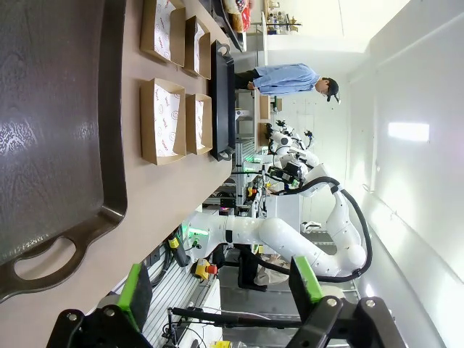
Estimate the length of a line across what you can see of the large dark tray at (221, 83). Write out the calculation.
Actual size: about 40.0 cm
Edge pixels: (221, 44), (222, 159)
Size in pixels = sqrt((222 - 221)^2 + (159 - 44)^2) = 115 px
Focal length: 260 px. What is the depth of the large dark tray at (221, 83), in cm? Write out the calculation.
Distance = focal length * actual size / size in pixels = 260 * 40.0 / 115 = 90.4 cm
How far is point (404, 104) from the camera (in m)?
2.771
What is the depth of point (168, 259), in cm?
86.1
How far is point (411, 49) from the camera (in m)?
2.425
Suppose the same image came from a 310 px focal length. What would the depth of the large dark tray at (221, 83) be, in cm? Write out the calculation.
Distance = focal length * actual size / size in pixels = 310 * 40.0 / 115 = 107.8 cm
